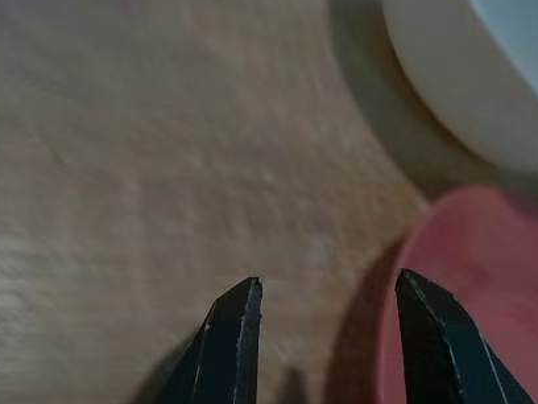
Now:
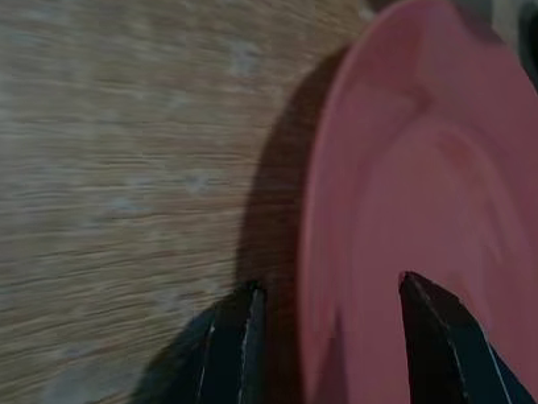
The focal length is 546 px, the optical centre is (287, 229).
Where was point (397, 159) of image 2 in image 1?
hidden
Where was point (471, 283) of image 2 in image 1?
out of view
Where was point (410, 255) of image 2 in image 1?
out of view
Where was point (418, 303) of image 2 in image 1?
on the gripper
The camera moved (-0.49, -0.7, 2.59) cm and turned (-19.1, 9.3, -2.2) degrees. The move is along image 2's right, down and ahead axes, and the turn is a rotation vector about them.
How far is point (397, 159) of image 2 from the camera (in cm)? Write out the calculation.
Same point in image 1: hidden, so can't triangulate
Depth ≈ 16.5 cm
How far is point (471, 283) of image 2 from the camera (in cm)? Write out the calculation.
Same point in image 1: out of view, so can't triangulate
Depth ≈ 19.4 cm
